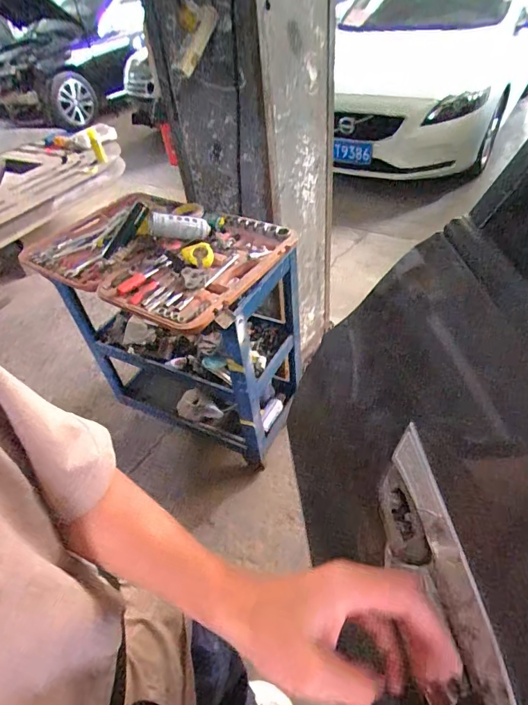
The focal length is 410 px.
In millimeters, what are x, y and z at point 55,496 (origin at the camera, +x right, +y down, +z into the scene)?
(-160, 110, 318)

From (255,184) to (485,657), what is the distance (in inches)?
48.54

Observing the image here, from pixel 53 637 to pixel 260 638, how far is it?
139 mm

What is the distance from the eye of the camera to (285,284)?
1.304 metres

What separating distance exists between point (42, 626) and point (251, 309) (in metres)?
0.864

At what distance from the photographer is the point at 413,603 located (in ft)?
0.874

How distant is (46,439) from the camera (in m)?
0.303

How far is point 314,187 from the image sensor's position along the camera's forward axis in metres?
1.438

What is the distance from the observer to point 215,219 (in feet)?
4.124

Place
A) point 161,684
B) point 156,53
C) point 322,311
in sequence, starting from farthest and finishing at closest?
point 322,311, point 156,53, point 161,684

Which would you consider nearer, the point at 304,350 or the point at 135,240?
the point at 135,240

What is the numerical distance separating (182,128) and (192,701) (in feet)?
4.444

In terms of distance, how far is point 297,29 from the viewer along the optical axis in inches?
45.96

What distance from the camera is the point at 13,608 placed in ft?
0.801

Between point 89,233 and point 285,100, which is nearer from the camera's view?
point 285,100

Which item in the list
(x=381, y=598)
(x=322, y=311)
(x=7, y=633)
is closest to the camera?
(x=7, y=633)

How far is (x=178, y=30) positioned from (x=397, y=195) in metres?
1.842

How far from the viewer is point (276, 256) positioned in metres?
1.100

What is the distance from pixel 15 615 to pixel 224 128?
125.6 cm

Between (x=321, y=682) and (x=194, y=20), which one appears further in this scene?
(x=194, y=20)

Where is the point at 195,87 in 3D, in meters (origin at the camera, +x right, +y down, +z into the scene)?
(-0.200, -0.772, 1.209)

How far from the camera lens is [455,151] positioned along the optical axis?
2.163 metres

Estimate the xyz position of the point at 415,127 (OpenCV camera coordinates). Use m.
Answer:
(0.782, -1.163, 2.142)
